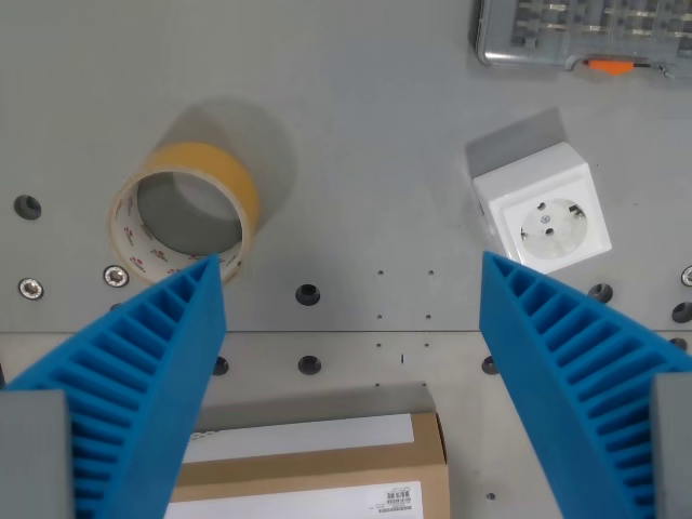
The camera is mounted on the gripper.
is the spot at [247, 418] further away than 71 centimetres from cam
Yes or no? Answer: No
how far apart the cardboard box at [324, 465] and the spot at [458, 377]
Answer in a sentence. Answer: The distance is about 12.2 centimetres.
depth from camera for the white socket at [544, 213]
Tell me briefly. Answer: Roughly 41.2 centimetres.
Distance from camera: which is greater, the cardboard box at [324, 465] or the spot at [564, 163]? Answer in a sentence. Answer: The cardboard box at [324, 465], it's more distant.
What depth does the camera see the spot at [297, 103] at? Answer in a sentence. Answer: Its depth is about 41.2 centimetres.
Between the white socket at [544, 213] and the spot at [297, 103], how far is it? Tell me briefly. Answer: About 17.0 centimetres.
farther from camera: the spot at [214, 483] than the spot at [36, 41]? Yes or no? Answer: Yes
